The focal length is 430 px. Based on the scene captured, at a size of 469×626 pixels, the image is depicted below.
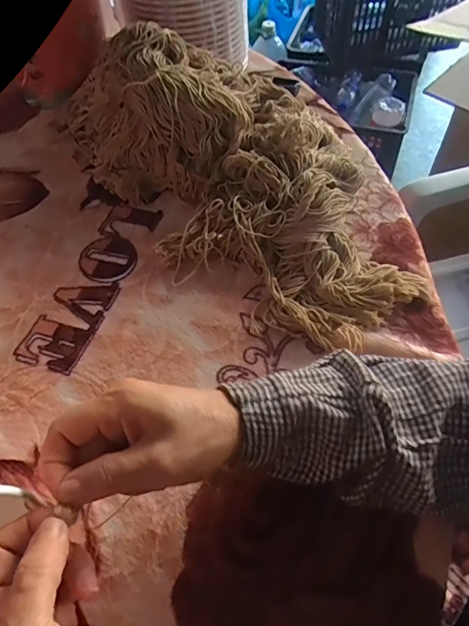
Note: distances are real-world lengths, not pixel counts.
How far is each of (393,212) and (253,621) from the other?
38.1 centimetres

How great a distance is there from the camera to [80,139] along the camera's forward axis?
53.0cm

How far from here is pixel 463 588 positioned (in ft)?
1.206

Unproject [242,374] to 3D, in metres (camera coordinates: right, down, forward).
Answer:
(0.007, 0.052, 0.361)

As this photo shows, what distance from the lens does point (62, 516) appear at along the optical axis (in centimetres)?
22.4

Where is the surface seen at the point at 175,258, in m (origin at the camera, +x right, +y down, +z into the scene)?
(-0.058, -0.053, 0.422)

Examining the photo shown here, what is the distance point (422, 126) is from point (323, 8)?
1.882 feet

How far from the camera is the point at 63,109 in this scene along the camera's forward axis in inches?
22.08

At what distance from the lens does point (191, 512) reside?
30.6 cm

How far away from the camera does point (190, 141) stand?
443mm

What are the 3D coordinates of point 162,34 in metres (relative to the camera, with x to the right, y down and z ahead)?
(-0.074, -0.290, 0.447)

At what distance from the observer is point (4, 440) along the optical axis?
34.2 cm

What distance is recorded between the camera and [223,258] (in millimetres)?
419

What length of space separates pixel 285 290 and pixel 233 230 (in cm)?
7.9

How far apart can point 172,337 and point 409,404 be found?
7.97 inches

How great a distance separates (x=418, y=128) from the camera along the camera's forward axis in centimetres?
166.3

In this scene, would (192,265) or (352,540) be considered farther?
(192,265)

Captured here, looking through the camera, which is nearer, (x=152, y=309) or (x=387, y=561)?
(x=387, y=561)

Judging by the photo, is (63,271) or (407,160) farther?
(407,160)

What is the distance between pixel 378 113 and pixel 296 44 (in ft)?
1.750

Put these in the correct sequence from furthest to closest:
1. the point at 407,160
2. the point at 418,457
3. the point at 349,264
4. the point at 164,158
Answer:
the point at 407,160 > the point at 164,158 > the point at 349,264 > the point at 418,457

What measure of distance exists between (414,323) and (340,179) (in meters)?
0.164

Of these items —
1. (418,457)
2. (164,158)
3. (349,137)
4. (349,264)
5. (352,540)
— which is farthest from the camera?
(349,137)
